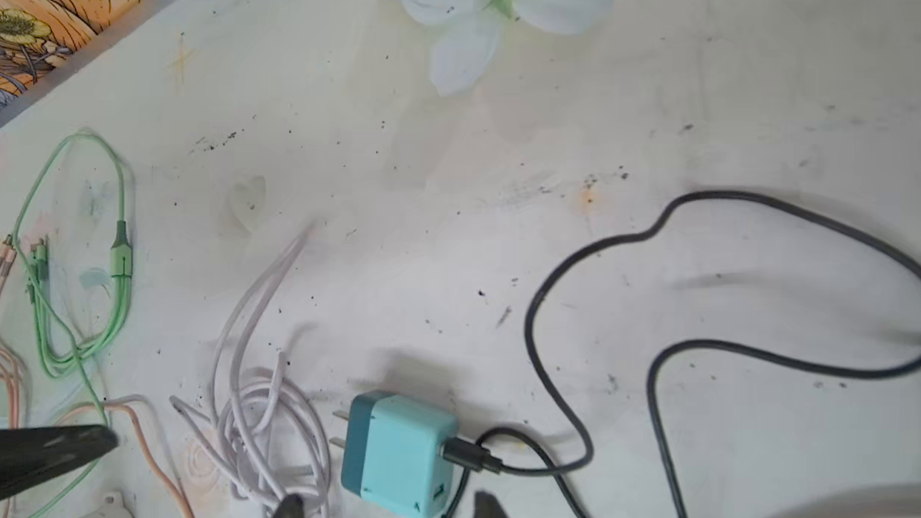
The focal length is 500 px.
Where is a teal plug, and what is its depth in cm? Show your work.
Pixel: (397, 472)
Edges: (346, 440), (453, 470)
Apparent size = √((453 - 346)² + (470 - 440)²) = 111 px
Actual size ≈ 4.9 cm
Distance from the camera = focal length × actual size / apparent size = 500 × 4.9 / 111 = 22.1 cm
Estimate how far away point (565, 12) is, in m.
0.222
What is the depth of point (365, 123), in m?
0.277
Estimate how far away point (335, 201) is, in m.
0.283
